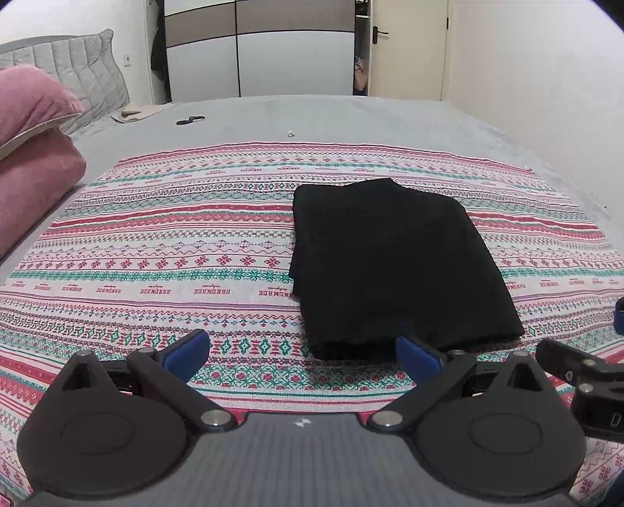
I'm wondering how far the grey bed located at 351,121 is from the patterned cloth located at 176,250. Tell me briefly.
721 mm
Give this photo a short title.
Folded black cloth on a bed
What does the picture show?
A gripper with blue-tipped fingers faces a folded black cloth lying on a patterned cover on a bed, with pink pillows to the left and a wardrobe and door behind.
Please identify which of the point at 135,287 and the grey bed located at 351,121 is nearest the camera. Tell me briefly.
Going with the point at 135,287.
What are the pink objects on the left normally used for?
Resting your head or back
